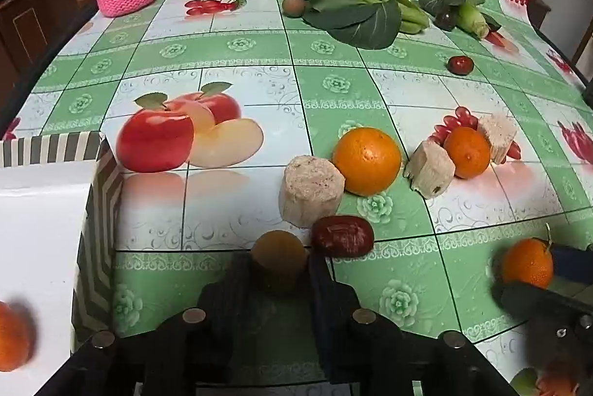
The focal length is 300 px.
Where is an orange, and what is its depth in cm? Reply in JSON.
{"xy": [367, 157], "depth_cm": 13.3}
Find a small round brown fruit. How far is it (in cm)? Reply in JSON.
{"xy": [294, 5], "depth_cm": 25.1}
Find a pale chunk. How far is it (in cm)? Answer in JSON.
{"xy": [430, 168], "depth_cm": 14.0}
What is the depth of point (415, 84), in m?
0.210
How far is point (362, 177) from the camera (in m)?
0.136
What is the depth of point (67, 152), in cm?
12.5
